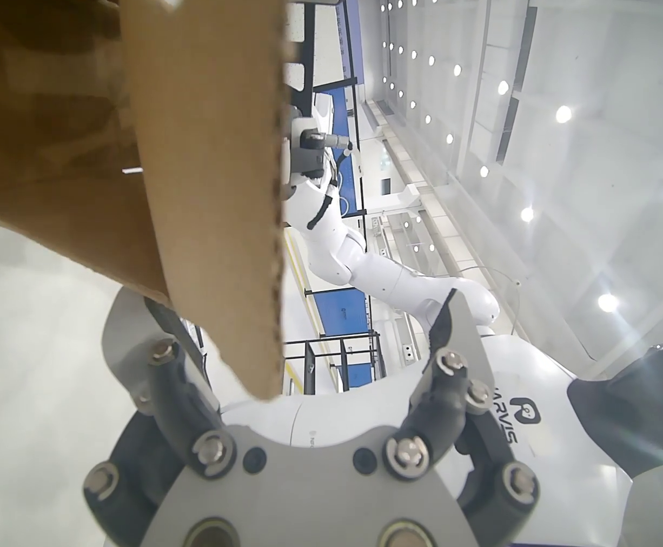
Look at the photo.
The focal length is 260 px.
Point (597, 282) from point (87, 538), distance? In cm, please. ~525.3 centimeters
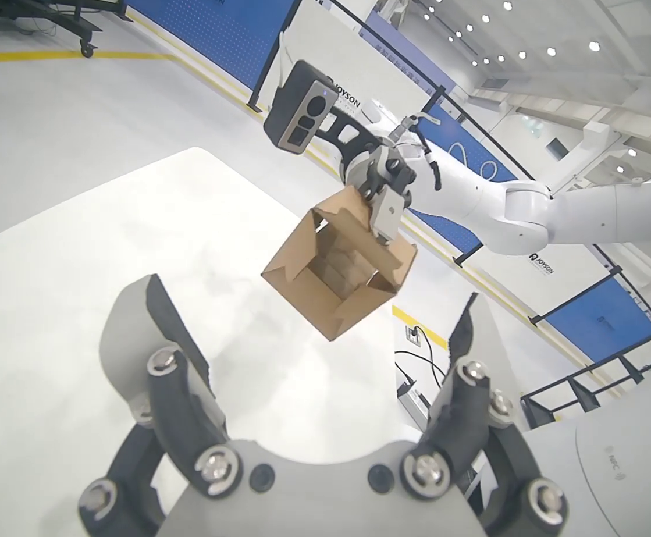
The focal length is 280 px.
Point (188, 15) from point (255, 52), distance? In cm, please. ~70.2 centimeters
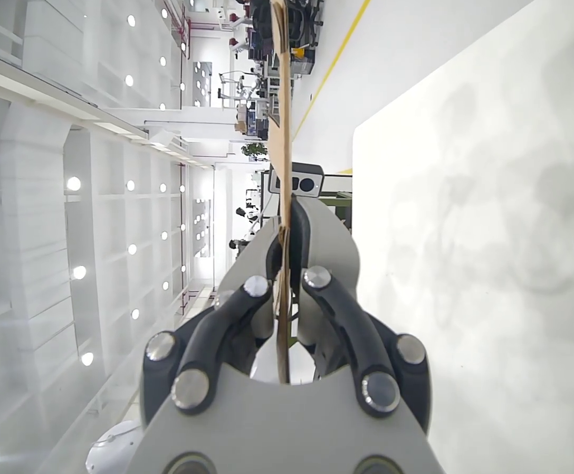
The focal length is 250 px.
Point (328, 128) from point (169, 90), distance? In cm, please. ~534.4 centimeters
